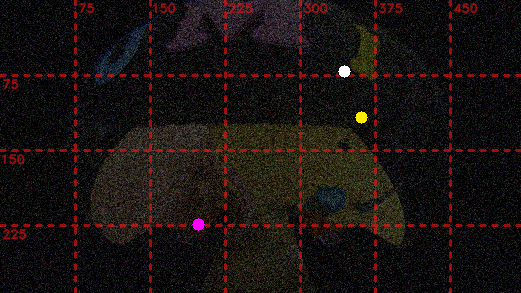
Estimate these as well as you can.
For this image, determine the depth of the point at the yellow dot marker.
about 0.43m
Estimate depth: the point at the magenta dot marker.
about 0.09m
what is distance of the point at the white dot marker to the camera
about 0.27m
